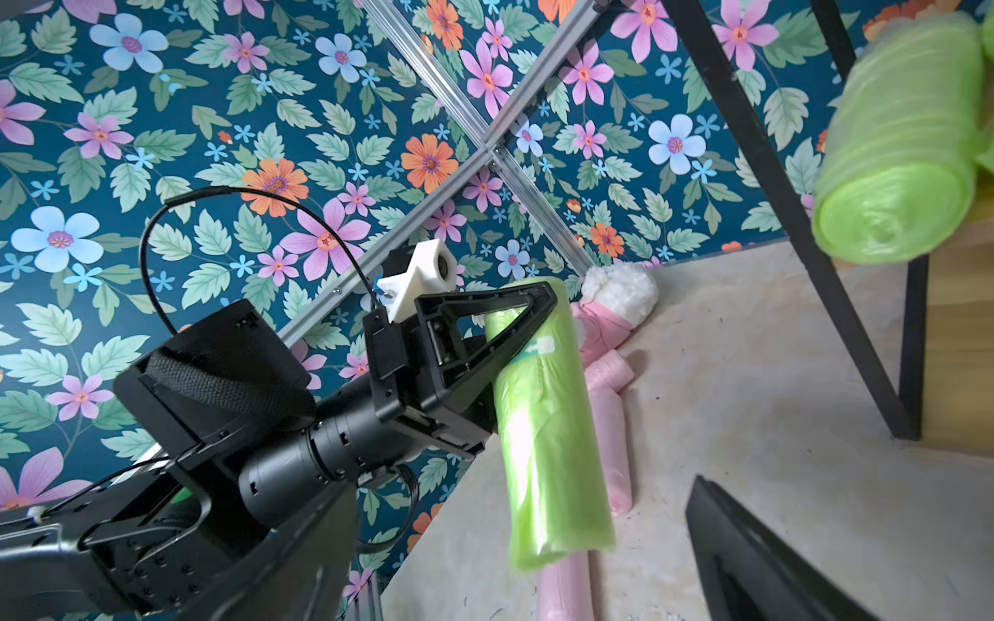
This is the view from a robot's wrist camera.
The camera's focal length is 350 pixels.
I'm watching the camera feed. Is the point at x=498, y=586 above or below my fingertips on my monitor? below
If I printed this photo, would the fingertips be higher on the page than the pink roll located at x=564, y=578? yes
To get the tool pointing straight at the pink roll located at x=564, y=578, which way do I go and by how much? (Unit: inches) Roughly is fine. right: 2, then down: 10
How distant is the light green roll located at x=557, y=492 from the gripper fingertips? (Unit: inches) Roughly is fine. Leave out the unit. 2
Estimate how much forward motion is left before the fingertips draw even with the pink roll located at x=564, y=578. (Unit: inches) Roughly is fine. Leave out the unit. 5
